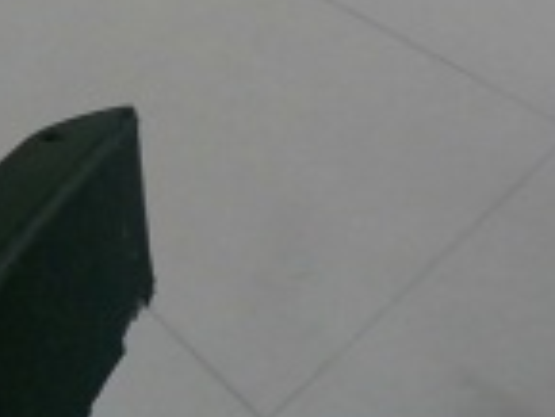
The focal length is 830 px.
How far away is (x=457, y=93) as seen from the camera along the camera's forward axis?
0.648 feet

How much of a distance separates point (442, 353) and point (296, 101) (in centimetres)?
7.8

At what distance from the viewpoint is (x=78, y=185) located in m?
0.08

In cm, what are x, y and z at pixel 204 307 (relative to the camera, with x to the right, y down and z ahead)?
(-1.4, 1.9, 17.2)

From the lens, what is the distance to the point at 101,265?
0.09 metres

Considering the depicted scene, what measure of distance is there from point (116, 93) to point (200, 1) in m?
0.04

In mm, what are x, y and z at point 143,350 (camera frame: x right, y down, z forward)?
(-25, 27, 168)

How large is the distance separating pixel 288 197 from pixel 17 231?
0.12m

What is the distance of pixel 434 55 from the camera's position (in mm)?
208

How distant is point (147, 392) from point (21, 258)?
0.319 feet

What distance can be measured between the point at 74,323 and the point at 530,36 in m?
0.16

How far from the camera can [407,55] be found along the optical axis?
21.0 centimetres

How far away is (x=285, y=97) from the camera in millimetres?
207

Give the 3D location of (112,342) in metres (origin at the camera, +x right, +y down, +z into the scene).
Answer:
(-0.017, 0.014, 0.092)

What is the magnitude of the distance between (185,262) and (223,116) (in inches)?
1.70

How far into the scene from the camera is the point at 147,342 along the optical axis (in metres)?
0.17

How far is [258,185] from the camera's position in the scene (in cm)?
19.0

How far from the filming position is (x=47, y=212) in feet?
0.25
